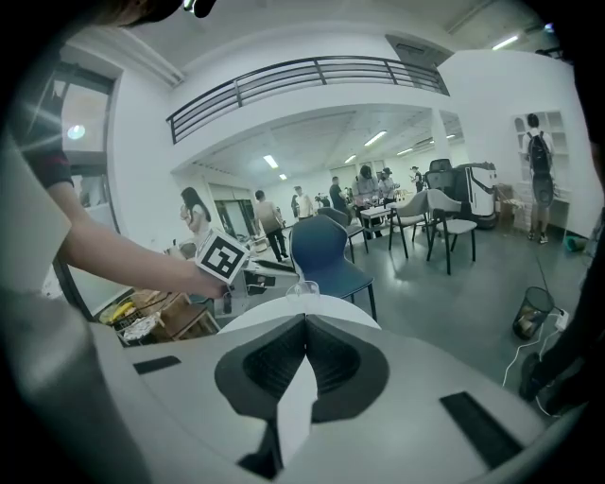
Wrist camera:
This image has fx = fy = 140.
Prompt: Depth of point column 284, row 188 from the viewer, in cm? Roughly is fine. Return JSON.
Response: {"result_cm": 609}

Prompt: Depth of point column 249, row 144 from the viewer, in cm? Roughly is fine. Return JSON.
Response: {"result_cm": 296}

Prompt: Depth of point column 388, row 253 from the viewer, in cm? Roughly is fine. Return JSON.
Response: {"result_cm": 206}

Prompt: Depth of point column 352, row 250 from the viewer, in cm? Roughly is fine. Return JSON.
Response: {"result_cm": 214}

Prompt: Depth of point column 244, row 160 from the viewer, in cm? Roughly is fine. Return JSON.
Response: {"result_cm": 374}

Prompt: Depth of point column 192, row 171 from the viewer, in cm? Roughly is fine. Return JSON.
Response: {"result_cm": 281}

